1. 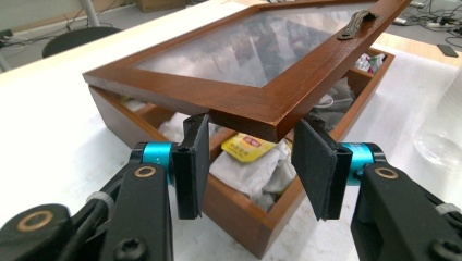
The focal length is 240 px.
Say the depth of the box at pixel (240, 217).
0.136 m

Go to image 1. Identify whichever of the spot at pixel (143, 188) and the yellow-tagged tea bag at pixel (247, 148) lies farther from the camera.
the yellow-tagged tea bag at pixel (247, 148)

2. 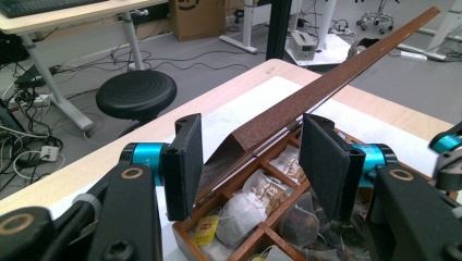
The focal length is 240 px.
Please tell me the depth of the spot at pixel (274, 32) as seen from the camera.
1.236 m

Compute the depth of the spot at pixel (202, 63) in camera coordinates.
2.094 m

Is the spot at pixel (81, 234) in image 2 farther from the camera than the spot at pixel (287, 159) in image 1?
nope

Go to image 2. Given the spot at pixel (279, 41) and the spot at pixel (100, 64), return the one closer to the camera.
the spot at pixel (279, 41)

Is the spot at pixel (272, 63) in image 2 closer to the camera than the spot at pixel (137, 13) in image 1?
yep

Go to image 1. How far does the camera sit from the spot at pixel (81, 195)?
0.186 m

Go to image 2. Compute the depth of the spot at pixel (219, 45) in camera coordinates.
2.405 m

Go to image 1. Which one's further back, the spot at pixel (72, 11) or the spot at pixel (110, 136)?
the spot at pixel (72, 11)

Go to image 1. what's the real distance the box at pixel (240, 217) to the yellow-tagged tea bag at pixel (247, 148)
0.043 m

